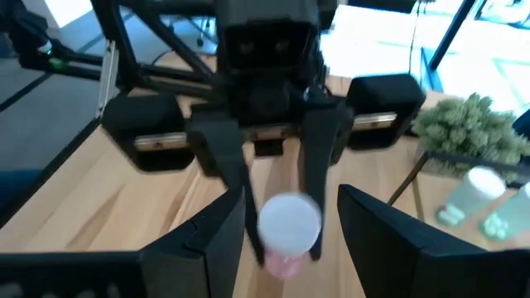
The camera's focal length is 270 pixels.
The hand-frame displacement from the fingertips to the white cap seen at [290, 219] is 0.2 centimetres left, 1.1 centimetres down and 0.2 centimetres back.
